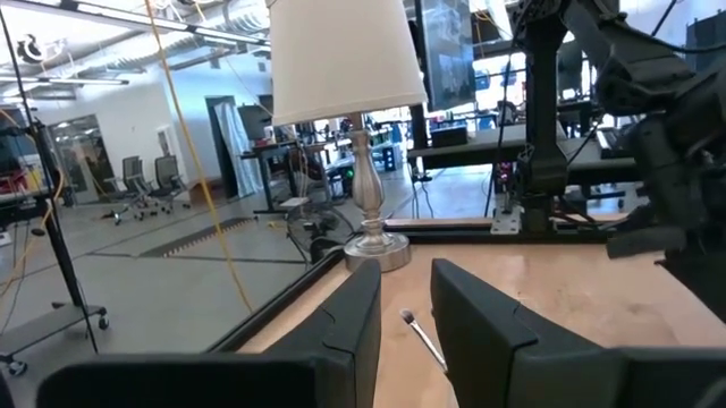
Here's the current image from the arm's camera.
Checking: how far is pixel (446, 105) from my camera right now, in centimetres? 115.4 cm
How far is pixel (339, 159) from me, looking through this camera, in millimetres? 4670 mm
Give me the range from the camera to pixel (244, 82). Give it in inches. 224.0 in
